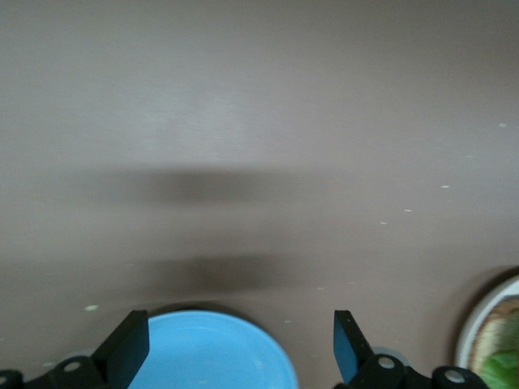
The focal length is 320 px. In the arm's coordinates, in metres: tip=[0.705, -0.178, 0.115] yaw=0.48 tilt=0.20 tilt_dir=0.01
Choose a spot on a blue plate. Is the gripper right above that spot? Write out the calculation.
Blue plate: pixel (211, 361)
Spot straight below the gripper: (226, 242)
Offset right in the picture ~ -0.019 m
Offset up in the picture ~ -0.112 m
Picture right, in the arm's axes = (cos(yaw), sin(yaw)) = (cos(0.48), sin(0.48)) = (0.887, 0.462)
Picture up, in the arm's axes = (-sin(yaw), cos(yaw)) = (-0.462, 0.887)
Move = offset right * picture right + offset up * picture up = -0.019 * (0.887, 0.462) + (-0.112) * (-0.462, 0.887) = (0.035, -0.108) m
Target = tip + move = (0.705, -0.178) + (0.035, -0.108) = (0.740, -0.286) m
Length of the move = sqrt(0.035**2 + (-0.108)**2) = 0.114 m
Lined up (within 0.02 m)? 0.114 >= 0.02, so no
